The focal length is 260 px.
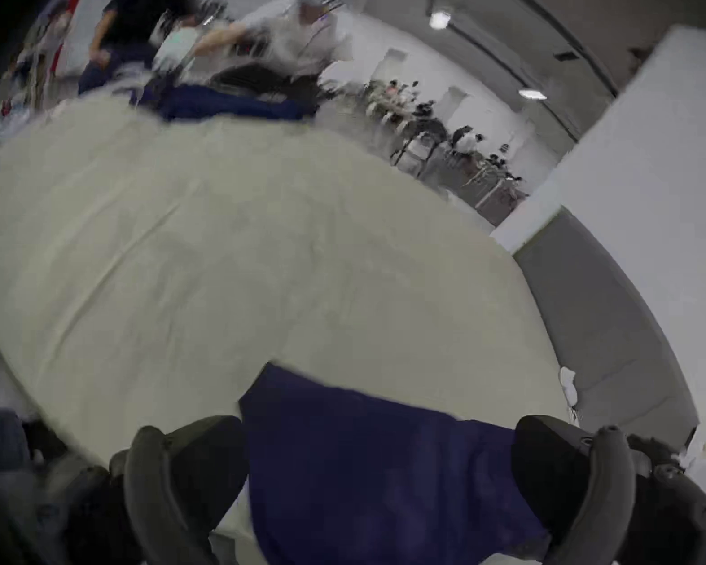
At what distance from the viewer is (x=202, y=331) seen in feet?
0.766

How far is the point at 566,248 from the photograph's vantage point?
2.702ft

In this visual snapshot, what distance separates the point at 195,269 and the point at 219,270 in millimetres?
30

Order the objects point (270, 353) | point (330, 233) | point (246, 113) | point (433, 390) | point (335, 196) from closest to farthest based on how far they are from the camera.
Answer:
point (270, 353), point (433, 390), point (330, 233), point (335, 196), point (246, 113)

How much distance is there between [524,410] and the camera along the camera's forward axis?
1.340 ft

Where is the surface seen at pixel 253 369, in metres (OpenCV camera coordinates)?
(-0.102, 0.085, 0.237)

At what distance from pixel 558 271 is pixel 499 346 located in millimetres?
643

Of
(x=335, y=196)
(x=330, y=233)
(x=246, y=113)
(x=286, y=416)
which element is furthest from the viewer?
(x=246, y=113)

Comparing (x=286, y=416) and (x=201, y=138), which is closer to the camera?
(x=286, y=416)

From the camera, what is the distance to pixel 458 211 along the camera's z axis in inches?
41.42

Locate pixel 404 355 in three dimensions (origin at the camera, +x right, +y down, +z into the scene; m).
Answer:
(0.072, 0.105, 0.349)

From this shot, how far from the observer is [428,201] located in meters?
0.890

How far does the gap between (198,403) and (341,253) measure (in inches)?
12.21

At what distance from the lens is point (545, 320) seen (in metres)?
0.804

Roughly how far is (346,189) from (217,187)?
314 millimetres

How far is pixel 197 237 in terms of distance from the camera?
0.989 ft

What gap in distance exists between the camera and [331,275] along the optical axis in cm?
38.3

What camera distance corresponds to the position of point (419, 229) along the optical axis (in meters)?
0.663

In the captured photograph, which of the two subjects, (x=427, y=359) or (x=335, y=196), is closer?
(x=427, y=359)

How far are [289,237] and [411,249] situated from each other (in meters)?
0.288

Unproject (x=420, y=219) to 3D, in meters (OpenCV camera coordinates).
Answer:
(0.194, -0.185, 0.715)

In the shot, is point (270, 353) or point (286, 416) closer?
point (286, 416)

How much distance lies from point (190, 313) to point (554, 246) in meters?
1.262
